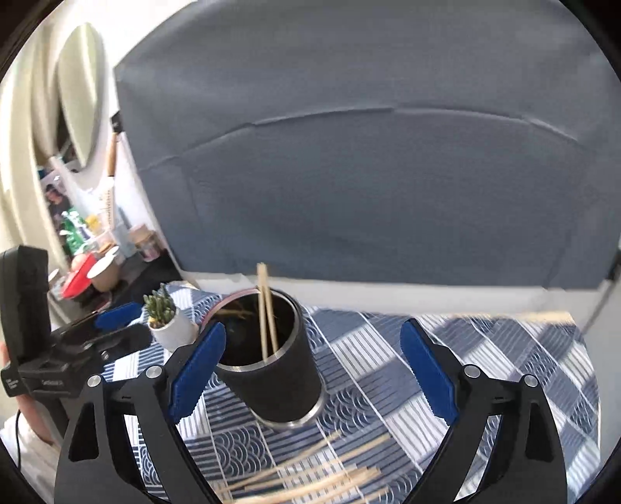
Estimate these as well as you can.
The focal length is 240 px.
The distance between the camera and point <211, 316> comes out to 23.1 centimetres.
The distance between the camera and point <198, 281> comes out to 63.3 centimetres.
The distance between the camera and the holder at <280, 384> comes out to 19.9 centimetres.
